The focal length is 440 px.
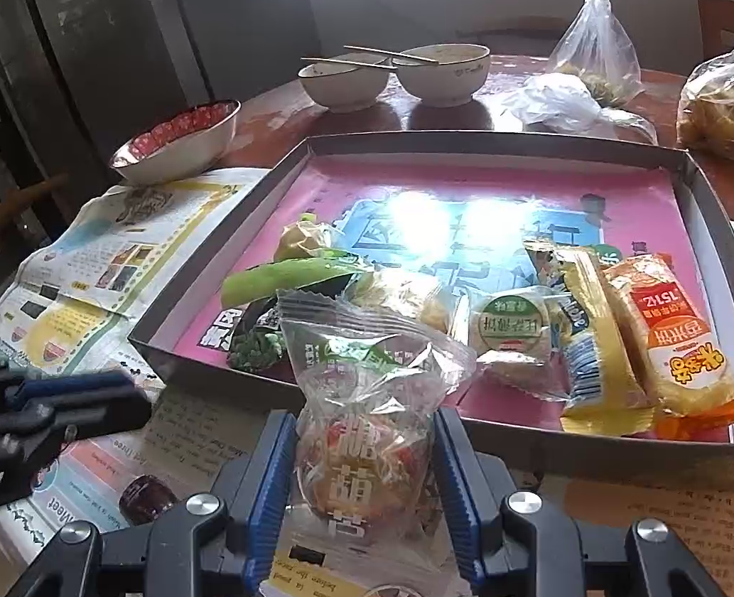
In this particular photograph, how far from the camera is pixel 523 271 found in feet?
0.74

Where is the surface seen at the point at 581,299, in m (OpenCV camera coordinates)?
(0.091, 0.000, 0.170)

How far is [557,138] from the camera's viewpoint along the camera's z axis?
0.28 metres

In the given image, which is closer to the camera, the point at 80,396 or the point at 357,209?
the point at 80,396

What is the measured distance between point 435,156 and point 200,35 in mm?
815

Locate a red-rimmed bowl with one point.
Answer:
(175, 141)

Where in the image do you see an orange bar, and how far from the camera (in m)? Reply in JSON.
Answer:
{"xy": [672, 341], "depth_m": 0.145}

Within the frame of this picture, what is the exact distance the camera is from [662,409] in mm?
130

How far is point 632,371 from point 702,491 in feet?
0.21

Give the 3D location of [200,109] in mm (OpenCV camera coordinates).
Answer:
(-223, -254, 516)

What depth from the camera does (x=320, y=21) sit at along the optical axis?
121.1 cm

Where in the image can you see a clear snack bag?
[370, 416]

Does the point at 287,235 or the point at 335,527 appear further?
the point at 287,235

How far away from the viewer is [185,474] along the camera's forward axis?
0.19 m

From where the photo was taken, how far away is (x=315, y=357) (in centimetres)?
10.9

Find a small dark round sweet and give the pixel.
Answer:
[148,497]

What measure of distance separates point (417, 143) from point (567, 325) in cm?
20.4

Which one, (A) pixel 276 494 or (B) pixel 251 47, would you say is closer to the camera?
(A) pixel 276 494

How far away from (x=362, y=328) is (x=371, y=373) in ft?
0.04

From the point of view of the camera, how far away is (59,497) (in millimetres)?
181

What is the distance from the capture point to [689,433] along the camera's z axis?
12.5cm
